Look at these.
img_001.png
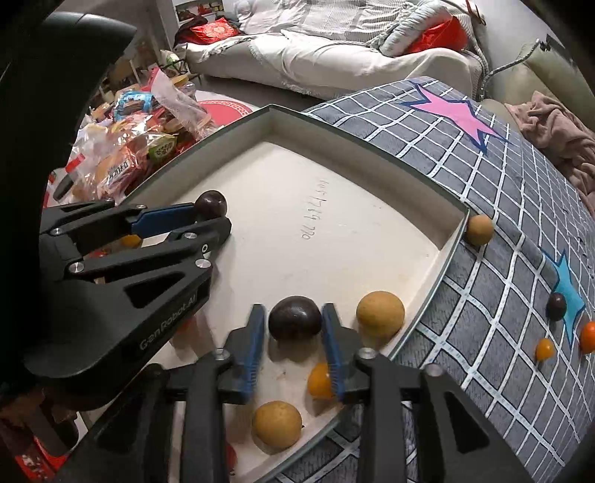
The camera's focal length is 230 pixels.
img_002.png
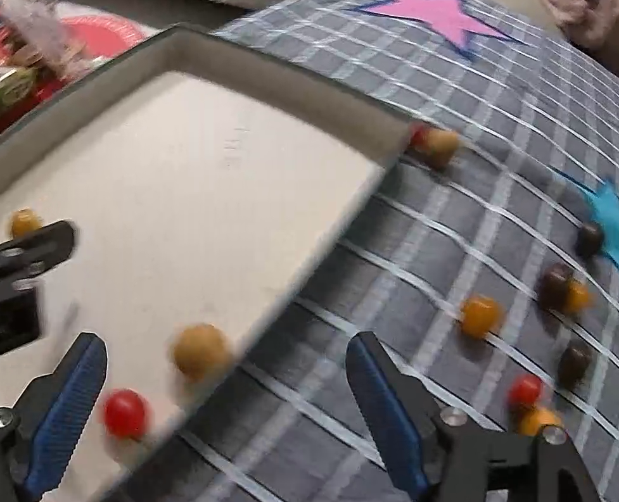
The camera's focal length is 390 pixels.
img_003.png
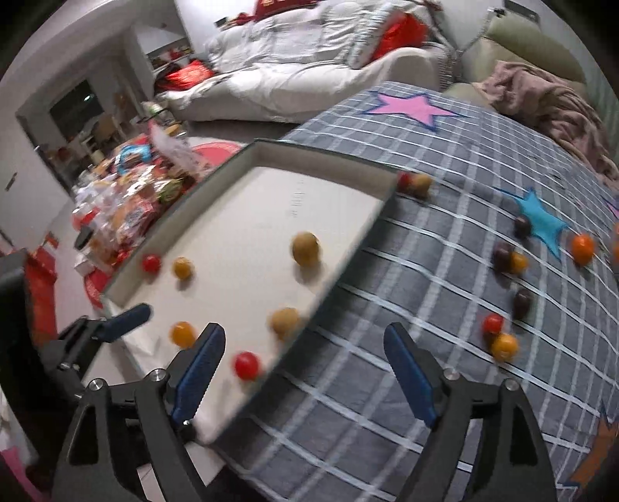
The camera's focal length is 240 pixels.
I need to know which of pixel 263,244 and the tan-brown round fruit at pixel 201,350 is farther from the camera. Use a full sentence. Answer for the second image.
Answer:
Of pixel 263,244 and the tan-brown round fruit at pixel 201,350, the more remote from the camera is pixel 263,244.
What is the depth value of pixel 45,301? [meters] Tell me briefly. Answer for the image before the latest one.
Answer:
The z-distance from the camera to pixel 45,301 is 0.171 m.
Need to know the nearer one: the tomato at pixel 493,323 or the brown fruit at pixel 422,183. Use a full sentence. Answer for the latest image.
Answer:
Of the tomato at pixel 493,323 and the brown fruit at pixel 422,183, nearest the camera position is the tomato.
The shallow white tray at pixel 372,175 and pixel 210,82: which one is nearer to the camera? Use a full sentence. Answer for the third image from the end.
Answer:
Of the shallow white tray at pixel 372,175 and pixel 210,82, the one in front from the camera's view is the shallow white tray at pixel 372,175.
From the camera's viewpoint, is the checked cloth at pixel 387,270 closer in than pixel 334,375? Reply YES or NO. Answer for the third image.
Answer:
NO
